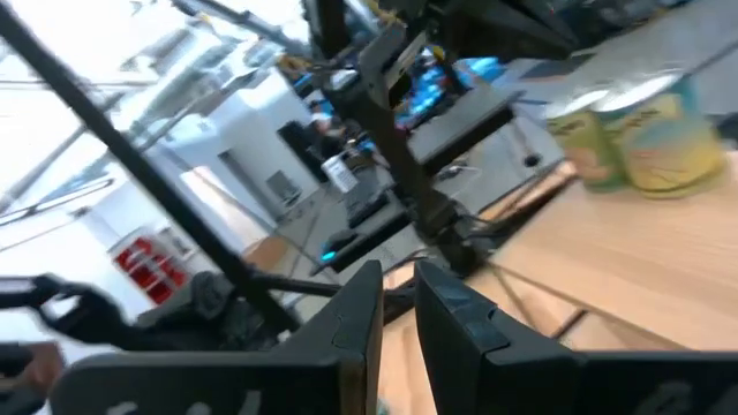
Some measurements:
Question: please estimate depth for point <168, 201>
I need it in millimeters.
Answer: 653mm

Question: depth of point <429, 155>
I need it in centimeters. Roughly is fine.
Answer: 101cm

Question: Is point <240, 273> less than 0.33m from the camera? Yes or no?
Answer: no

